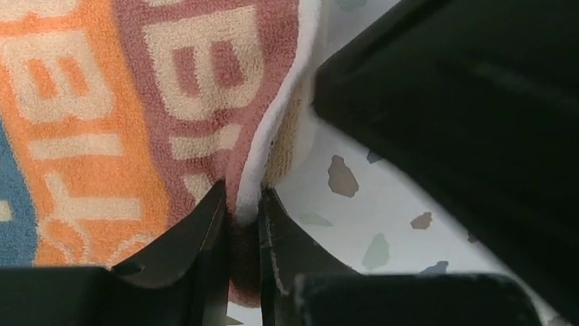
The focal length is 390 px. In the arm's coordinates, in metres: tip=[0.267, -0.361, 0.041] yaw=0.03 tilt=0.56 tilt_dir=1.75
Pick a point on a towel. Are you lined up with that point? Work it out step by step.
Towel: at (104, 97)
Spot straight below the gripper: (245, 189)
Error right in the picture ≈ -0.051 m
Error up in the picture ≈ 0.035 m
Picture right, in the arm's axes = (cos(yaw), sin(yaw)) = (cos(0.03), sin(0.03)) = (1.000, 0.030)
Picture up, in the arm's axes = (-sin(yaw), cos(yaw)) = (-0.030, 1.000)
Move = error right × picture right + error up × picture up = -0.051 × (1.000, 0.030) + 0.035 × (-0.030, 1.000) = (-0.052, 0.033) m
Target = tip + move = (0.267, -0.361) + (-0.052, 0.033) = (0.215, -0.328) m
Length of the move = √((-0.052)² + 0.033²) = 0.062 m
Lined up (within 0.02 m)? 0.062 ≥ 0.02, so no
